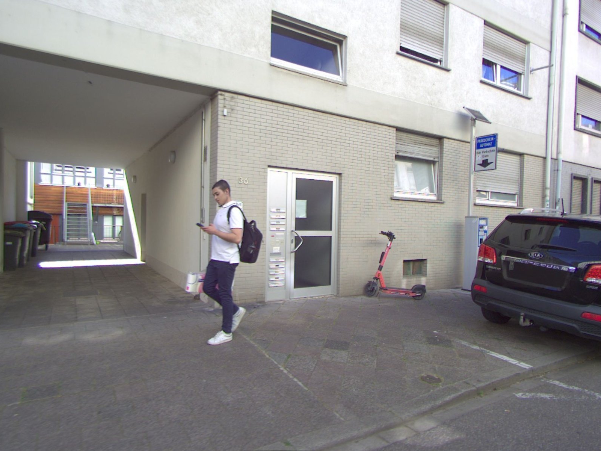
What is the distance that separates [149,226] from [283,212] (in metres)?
5.08

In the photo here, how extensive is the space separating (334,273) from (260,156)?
8.16 ft

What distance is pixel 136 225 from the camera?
37.3 feet

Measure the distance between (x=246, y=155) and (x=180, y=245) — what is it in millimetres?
2359

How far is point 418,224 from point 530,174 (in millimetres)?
4712

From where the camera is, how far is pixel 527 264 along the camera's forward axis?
4.72 meters

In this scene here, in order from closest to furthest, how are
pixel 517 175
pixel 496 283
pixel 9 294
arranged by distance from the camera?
pixel 496 283 → pixel 9 294 → pixel 517 175

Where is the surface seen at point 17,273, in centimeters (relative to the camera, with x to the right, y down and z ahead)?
(-617, 101, 777)

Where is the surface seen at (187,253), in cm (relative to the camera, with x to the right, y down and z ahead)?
(-205, 49, 660)

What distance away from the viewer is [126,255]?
1175 centimetres

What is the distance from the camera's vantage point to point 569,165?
11562mm

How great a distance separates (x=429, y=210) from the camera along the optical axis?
8215mm

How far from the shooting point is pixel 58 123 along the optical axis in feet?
25.0

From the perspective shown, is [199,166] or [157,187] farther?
[157,187]

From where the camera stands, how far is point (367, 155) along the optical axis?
7180 mm

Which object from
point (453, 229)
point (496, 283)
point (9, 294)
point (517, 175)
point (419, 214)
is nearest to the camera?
point (496, 283)

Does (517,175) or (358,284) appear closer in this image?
(358,284)

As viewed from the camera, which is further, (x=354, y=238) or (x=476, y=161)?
(x=476, y=161)

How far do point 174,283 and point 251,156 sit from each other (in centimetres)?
314

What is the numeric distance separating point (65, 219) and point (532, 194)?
21.5 m

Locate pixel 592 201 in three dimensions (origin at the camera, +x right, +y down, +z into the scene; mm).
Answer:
(9638, -764, 12722)

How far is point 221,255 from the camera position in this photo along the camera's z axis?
4.24m

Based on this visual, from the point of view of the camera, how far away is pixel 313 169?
21.7 ft
